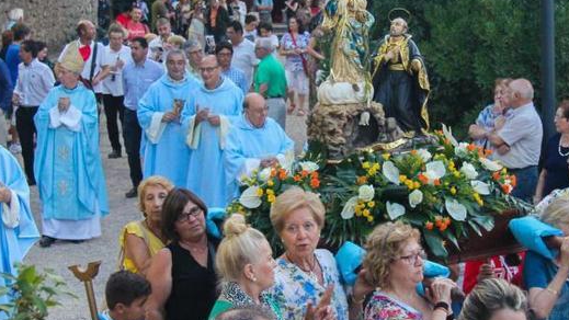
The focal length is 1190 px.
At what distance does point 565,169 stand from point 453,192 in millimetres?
2243

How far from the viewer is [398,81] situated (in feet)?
31.4

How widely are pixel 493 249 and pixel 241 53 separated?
913 cm

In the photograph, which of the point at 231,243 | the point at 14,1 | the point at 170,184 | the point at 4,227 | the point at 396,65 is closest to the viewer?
the point at 231,243

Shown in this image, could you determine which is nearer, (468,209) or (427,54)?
(468,209)

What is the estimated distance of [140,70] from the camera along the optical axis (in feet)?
45.5

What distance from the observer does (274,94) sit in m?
13.8

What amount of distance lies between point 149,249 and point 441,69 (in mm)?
7138

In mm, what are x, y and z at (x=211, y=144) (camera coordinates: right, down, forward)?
(-662, -144, 10784)

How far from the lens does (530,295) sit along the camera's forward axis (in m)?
5.44

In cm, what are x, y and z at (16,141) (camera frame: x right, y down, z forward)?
(-369, -25, 1664)

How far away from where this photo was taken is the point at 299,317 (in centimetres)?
539

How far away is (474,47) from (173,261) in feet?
25.2

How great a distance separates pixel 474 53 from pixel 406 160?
6268mm

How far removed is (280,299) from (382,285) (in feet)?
1.62

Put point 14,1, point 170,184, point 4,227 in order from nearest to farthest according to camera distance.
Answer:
point 170,184, point 4,227, point 14,1

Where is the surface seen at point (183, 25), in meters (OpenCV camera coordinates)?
(-2.23, -2.97, 26.37)

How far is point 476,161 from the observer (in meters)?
7.13

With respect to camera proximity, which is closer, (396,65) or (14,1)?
(396,65)

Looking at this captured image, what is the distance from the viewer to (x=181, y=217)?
19.5 ft

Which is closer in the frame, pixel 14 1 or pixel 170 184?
pixel 170 184

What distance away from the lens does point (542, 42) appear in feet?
34.7

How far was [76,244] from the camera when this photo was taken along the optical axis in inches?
458
